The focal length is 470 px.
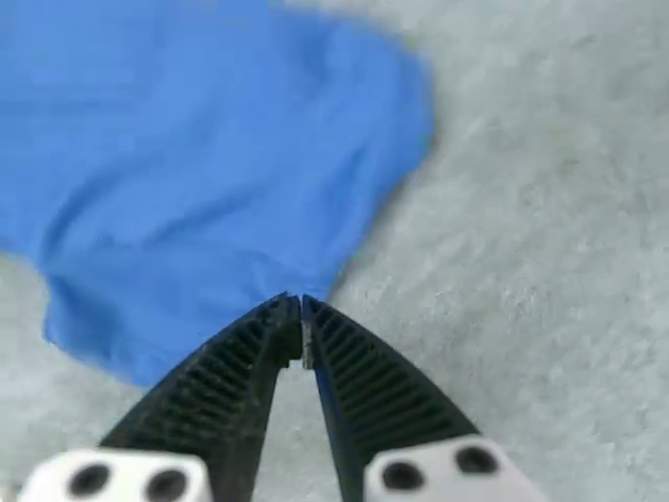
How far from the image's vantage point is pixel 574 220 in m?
0.253

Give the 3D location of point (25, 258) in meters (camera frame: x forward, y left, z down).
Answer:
(0.228, 0.145, 0.007)

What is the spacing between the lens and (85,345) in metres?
0.243

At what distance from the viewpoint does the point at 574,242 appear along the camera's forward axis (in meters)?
0.256

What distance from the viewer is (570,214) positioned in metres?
0.252

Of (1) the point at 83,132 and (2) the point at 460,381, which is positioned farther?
(2) the point at 460,381

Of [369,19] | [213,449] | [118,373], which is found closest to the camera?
[213,449]

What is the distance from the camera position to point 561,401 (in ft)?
0.931

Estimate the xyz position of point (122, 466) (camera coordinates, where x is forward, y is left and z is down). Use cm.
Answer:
(7.4, 3.2, 3.4)

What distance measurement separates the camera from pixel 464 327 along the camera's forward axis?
0.263m

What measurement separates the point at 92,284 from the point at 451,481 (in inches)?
8.31

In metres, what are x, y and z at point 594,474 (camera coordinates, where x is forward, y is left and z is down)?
(0.302, -0.169, 0.146)

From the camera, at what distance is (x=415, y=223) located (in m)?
0.243

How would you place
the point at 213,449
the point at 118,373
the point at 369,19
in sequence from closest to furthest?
1. the point at 213,449
2. the point at 369,19
3. the point at 118,373

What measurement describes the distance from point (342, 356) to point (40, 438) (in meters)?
0.228

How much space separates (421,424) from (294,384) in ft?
0.605

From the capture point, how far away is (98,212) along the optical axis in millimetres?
225

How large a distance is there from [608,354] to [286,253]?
197mm

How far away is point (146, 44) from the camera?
207 mm

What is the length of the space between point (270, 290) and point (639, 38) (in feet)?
0.716

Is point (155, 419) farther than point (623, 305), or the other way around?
point (623, 305)
